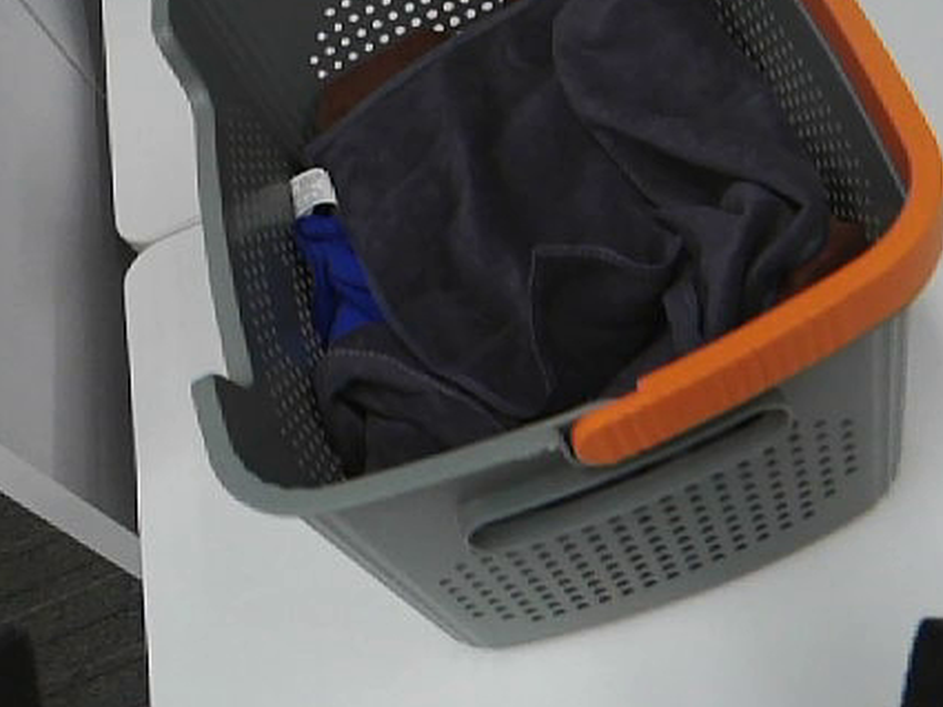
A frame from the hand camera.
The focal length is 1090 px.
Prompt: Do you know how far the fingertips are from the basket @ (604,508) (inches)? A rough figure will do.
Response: 11

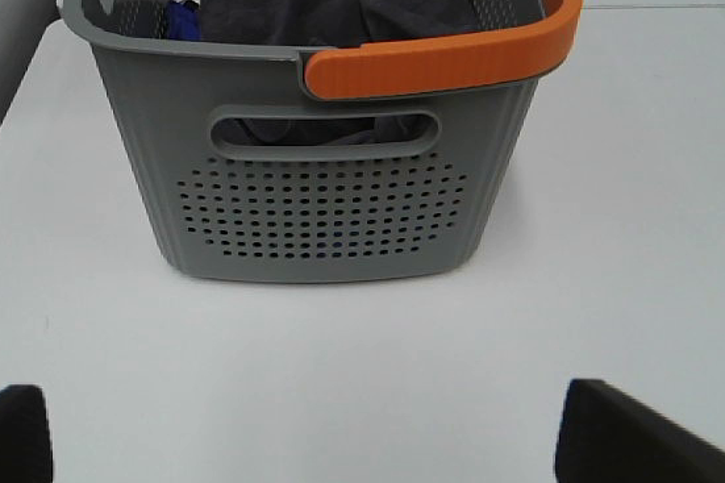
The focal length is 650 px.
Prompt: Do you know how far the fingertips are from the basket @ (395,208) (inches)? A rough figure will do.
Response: 11

